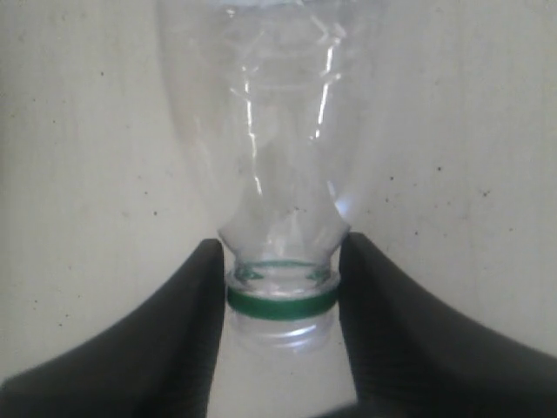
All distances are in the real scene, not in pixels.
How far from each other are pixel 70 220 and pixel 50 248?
19 mm

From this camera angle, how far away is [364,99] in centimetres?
12.9

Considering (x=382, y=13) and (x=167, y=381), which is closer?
(x=167, y=381)

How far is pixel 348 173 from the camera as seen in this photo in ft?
0.436

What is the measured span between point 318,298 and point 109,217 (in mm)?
99

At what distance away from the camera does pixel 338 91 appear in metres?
0.130

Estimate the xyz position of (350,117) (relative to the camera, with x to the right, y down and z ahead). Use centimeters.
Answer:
(2.2, -2.2, 13.0)

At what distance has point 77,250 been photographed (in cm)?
18.0

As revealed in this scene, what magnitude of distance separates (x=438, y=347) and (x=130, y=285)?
0.134 metres

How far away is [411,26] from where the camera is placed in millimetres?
123

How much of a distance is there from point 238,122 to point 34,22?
10.2 centimetres

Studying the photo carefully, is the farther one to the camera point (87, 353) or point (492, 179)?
point (492, 179)

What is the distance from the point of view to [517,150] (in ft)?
0.385

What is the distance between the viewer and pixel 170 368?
6.4cm

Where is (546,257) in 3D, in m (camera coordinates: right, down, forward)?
(0.074, 0.019, 0.119)

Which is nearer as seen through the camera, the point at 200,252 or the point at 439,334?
the point at 439,334

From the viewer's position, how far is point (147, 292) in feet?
0.555

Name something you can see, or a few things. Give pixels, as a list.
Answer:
- green cap ring [280, 302]
